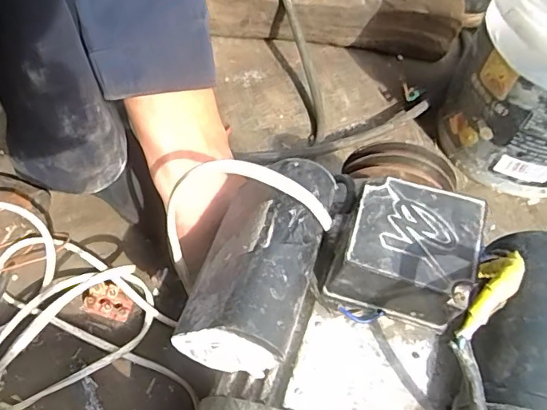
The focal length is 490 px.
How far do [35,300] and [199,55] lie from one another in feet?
0.85

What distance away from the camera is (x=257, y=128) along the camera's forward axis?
2.055 ft

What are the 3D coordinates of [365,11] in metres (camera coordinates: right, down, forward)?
(0.104, -0.228, 0.678)

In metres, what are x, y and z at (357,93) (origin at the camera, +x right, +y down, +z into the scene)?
(0.098, -0.133, 0.679)

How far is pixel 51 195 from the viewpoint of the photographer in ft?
1.71

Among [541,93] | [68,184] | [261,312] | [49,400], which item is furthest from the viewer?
[541,93]

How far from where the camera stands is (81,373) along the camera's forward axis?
395mm

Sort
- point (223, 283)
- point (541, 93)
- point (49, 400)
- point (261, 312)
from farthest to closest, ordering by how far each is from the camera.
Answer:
point (541, 93) > point (49, 400) > point (223, 283) > point (261, 312)

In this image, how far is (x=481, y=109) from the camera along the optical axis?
0.56m

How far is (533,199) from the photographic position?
1.957 feet

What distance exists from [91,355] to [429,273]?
316mm

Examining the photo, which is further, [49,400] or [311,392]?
[49,400]

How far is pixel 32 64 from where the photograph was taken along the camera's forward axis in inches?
10.77

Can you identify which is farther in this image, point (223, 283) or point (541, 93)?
point (541, 93)

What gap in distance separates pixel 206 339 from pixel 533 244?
0.613 ft

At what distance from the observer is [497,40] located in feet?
1.71

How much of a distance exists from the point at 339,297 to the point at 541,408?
11.0 centimetres

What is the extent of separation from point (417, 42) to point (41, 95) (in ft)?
1.72

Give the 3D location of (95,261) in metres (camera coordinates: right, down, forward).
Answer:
(-0.179, 0.057, 0.466)

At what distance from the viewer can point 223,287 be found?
271mm

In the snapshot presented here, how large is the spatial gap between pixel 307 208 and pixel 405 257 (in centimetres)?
6.0

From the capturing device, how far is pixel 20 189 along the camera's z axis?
0.49m

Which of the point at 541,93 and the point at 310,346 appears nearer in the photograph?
the point at 310,346
